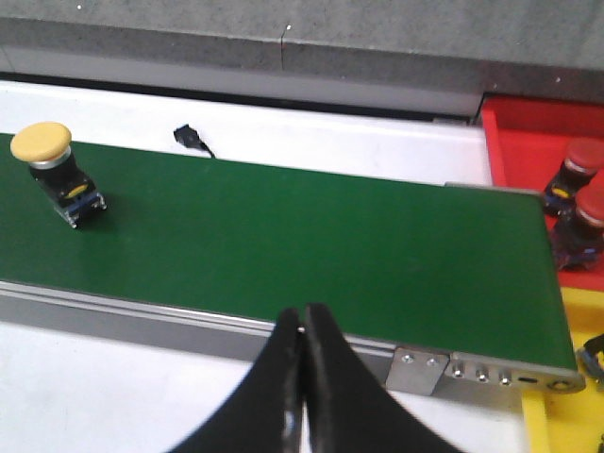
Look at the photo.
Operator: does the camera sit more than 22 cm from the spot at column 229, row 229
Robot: yes
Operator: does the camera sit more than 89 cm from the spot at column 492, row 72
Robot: no
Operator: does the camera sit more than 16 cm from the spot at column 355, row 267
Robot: yes
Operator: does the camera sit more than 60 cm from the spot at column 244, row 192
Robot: no
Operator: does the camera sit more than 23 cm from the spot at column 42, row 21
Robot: yes
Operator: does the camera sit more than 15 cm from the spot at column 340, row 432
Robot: no
